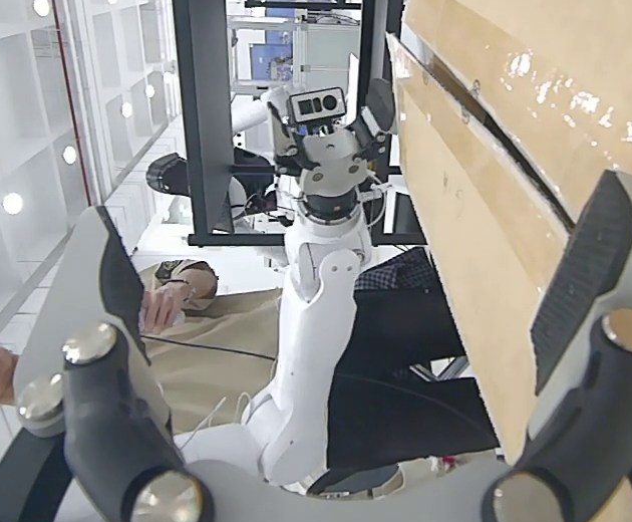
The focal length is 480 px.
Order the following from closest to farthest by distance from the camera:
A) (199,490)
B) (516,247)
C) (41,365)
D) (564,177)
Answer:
(199,490) < (41,365) < (564,177) < (516,247)

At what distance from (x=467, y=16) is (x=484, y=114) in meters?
0.05

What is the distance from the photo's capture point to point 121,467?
0.242ft

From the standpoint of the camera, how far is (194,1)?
71.4 centimetres

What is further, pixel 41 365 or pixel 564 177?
pixel 564 177

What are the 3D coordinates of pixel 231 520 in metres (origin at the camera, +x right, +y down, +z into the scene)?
(-0.010, 0.032, 0.068)

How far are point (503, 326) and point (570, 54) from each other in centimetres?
10.1

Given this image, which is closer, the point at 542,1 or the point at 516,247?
the point at 542,1

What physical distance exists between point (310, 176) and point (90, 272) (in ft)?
1.34

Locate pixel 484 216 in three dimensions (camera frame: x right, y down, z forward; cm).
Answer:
(6.7, -1.5, 19.6)

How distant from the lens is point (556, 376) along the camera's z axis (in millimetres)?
81

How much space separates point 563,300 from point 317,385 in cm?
62.1

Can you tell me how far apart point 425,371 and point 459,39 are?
993 millimetres

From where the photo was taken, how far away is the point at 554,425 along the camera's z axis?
7.1 centimetres

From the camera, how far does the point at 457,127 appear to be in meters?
0.21

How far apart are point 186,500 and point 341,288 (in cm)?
54.8

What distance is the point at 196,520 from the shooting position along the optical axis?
0.212ft

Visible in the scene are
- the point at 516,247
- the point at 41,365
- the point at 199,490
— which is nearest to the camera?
the point at 199,490

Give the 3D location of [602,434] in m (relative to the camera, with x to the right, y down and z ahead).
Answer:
(0.038, 0.024, 0.067)

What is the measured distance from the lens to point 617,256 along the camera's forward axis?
7.8 centimetres

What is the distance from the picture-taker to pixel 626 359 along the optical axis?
70mm

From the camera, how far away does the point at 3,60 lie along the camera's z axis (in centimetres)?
447.0
